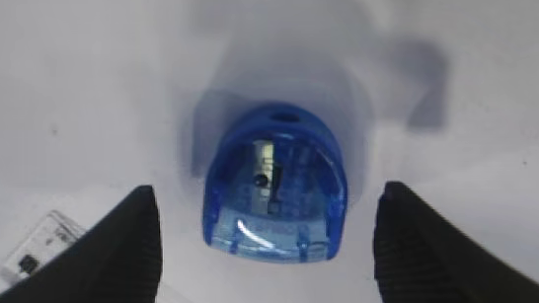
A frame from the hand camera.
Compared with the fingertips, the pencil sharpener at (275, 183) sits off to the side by 3 millimetres to the right.
